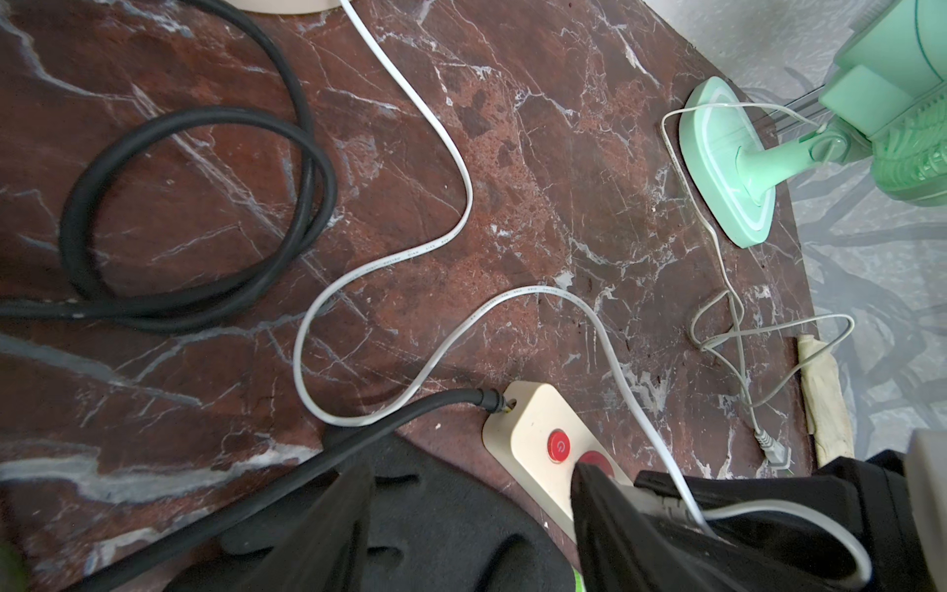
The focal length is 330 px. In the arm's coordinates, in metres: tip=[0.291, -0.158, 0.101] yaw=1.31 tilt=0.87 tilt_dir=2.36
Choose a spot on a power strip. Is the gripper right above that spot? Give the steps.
Power strip: pixel (537, 438)
Where the gripper would land: (387, 443)
Error right in the picture ~ 0.080 m
Error up in the picture ~ -0.002 m
Picture right, in the arm's axes = (cos(yaw), sin(yaw)) = (cos(1.31), sin(1.31)) = (0.258, 0.966)
Picture up, in the arm's axes = (-sin(yaw), cos(yaw)) = (-0.966, 0.258)
Move = error right * picture right + error up * picture up = 0.080 * (0.258, 0.966) + (-0.002) * (-0.966, 0.258) = (0.023, 0.077) m
New position = tip + move = (0.291, -0.158) + (0.023, 0.077) = (0.314, -0.081) m
Distance to move = sqrt(0.023**2 + 0.077**2) = 0.080 m
Lined up (within 0.02 m)? 0.080 >= 0.02, so no
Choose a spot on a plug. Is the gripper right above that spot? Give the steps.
Plug: pixel (777, 453)
Where the gripper would land: (387, 443)
Error right in the picture ~ 0.432 m
Error up in the picture ~ -0.042 m
Picture right, in the arm's axes = (cos(yaw), sin(yaw)) = (cos(1.31), sin(1.31)) = (0.258, 0.966)
Picture up, in the arm's axes = (-sin(yaw), cos(yaw)) = (-0.966, 0.258)
Move = error right * picture right + error up * picture up = 0.432 * (0.258, 0.966) + (-0.042) * (-0.966, 0.258) = (0.152, 0.406) m
New position = tip + move = (0.291, -0.158) + (0.152, 0.406) = (0.443, 0.248) m
Distance to move = sqrt(0.152**2 + 0.406**2) = 0.434 m
Lined up (within 0.02 m)? 0.434 >= 0.02, so no
